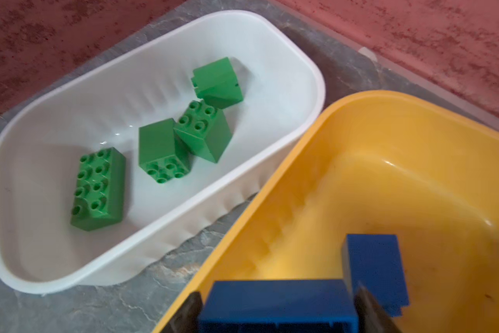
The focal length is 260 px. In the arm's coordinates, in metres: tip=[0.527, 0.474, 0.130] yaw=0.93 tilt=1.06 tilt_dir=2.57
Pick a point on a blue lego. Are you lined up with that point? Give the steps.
Blue lego: at (277, 319)
Going straight down, the gripper lands at: (271, 307)
Gap right in the image ~ 0.004 m
Gap up in the image ~ -0.005 m
Image right, in the arm's axes = (cos(yaw), sin(yaw)) = (cos(0.93), sin(0.93)) = (0.598, 0.802)
Image up, in the arm's axes = (-sin(yaw), cos(yaw)) = (-0.802, 0.598)
Move = gap right * image right + gap up * image up = 0.004 * (0.598, 0.802) + (-0.005) * (-0.802, 0.598) = (0.006, 0.000) m
New position = tip + move = (0.527, 0.474) + (0.006, 0.000) = (0.533, 0.474) m
Length of the move = sqrt(0.006**2 + 0.000**2) = 0.006 m
Lined up (within 0.02 m)? 0.006 < 0.02, so yes
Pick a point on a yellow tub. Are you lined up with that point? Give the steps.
Yellow tub: at (419, 135)
Going straight down, the gripper lands at: (271, 307)
Gap right in the image ~ 0.101 m
Gap up in the image ~ 0.108 m
Image right, in the arm's axes = (cos(yaw), sin(yaw)) = (cos(0.93), sin(0.93)) = (0.598, 0.802)
Image up, in the arm's axes = (-sin(yaw), cos(yaw)) = (-0.802, 0.598)
Move = gap right * image right + gap up * image up = 0.101 * (0.598, 0.802) + 0.108 * (-0.802, 0.598) = (-0.026, 0.146) m
New position = tip + move = (0.527, 0.474) + (-0.026, 0.146) = (0.501, 0.620) m
Length of the move = sqrt((-0.026)**2 + 0.146**2) = 0.148 m
Lined up (within 0.02 m)? 0.148 >= 0.02, so no
